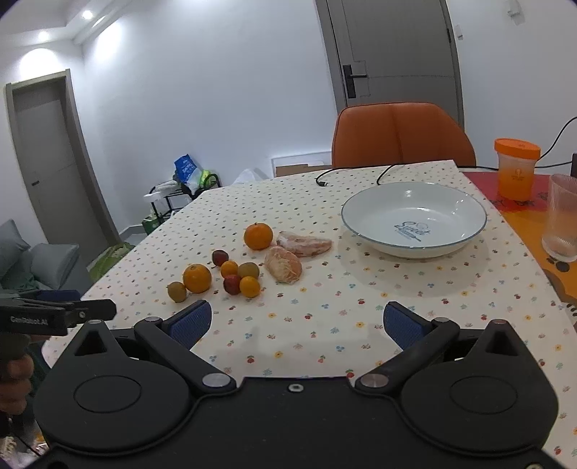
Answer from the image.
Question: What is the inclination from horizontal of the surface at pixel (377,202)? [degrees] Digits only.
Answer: 39

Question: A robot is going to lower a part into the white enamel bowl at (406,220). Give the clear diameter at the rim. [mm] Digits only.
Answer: 195

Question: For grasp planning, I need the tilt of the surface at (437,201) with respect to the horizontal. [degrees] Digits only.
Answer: 38

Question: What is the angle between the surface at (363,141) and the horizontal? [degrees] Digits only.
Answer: 65

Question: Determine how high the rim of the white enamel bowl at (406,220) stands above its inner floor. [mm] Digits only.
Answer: 34

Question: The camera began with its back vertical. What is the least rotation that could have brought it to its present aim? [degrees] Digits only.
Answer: 28

